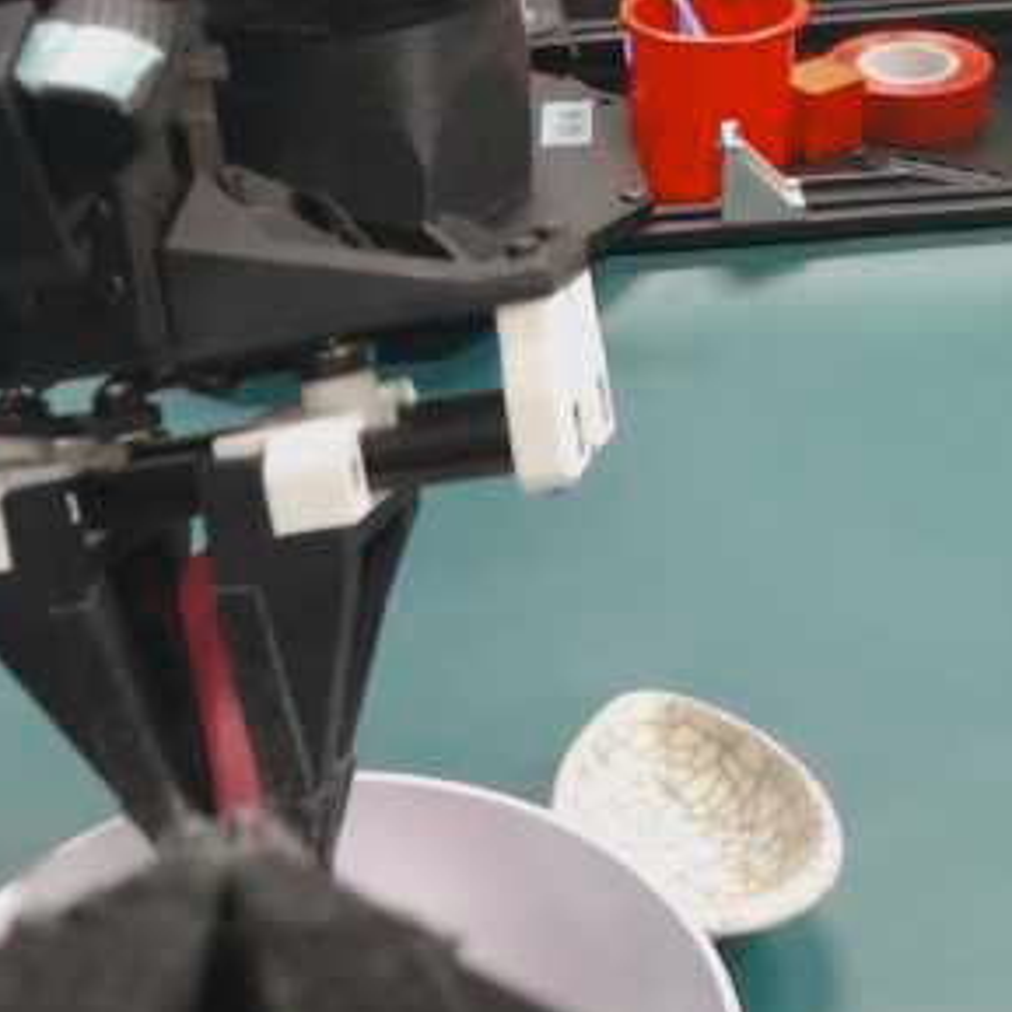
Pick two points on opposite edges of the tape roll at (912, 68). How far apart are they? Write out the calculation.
True size ~ 4.3 cm
Edge pixels: (866, 91), (992, 91)
Size in the image = 992 - 866 = 126 px
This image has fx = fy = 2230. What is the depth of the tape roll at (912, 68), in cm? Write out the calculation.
Depth = focal length * true size / size in the image = 2230 * 4.3 / 126 = 76.1 cm
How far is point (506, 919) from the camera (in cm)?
46.8
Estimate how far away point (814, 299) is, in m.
0.692
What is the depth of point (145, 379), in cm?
33.2
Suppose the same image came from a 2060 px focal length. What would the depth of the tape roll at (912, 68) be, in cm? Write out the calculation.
Depth = focal length * true size / size in the image = 2060 * 4.3 / 126 = 70.3 cm
